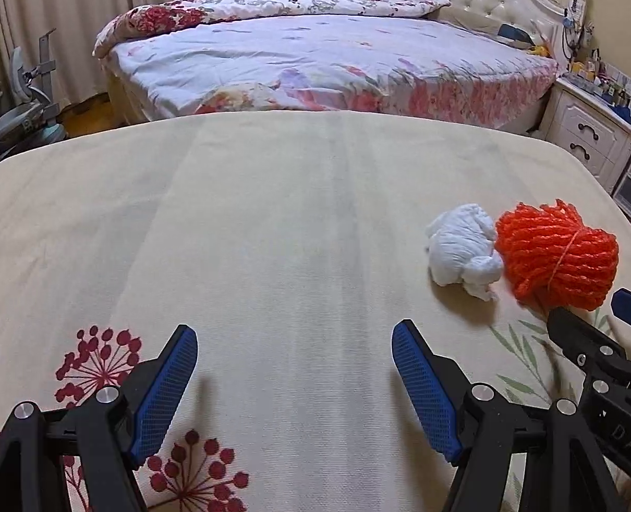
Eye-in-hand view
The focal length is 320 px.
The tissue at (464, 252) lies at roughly 137 millimeters from the camera.
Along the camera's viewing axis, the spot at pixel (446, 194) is 211 millimeters out.
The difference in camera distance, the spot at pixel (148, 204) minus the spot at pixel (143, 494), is 107 millimeters.
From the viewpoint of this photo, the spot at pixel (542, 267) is 138 millimeters away.
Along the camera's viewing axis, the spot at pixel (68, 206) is 191 millimeters out.
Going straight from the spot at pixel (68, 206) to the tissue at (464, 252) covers 267 millimeters.
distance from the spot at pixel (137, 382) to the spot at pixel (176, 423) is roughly 45 millimeters
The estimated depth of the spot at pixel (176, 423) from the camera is 108 millimeters.
